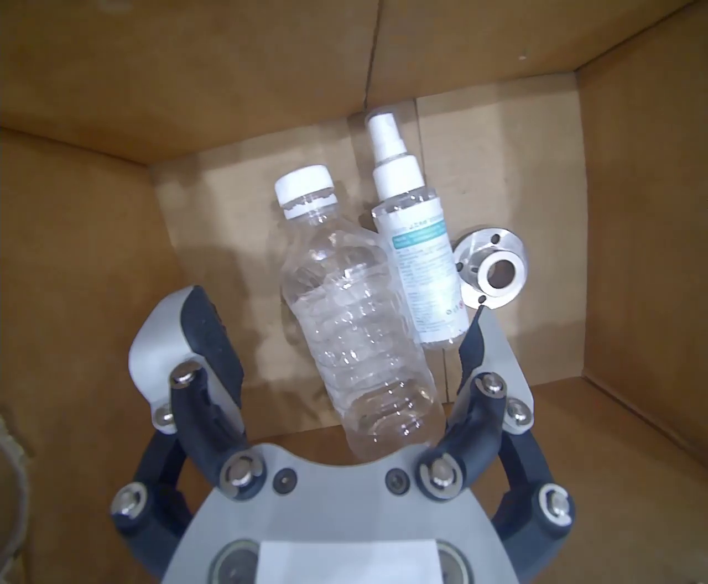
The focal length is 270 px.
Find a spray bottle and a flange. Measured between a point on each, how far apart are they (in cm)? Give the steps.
Spray bottle: pixel (420, 250), depth ≈ 14.8 cm
Flange: pixel (488, 269), depth ≈ 16.6 cm
Offset across the image ≈ 5.0 cm
Depth offset = 16.6 − 14.8 = 1.8 cm
Total distance = √(offset across the image² + depth offset²) = √(5.0² + 1.8²) = 5.3 cm
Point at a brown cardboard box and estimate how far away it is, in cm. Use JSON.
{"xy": [165, 82], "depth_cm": 9.2}
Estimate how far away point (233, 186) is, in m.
0.170
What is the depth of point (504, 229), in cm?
16.3
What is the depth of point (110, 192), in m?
0.143
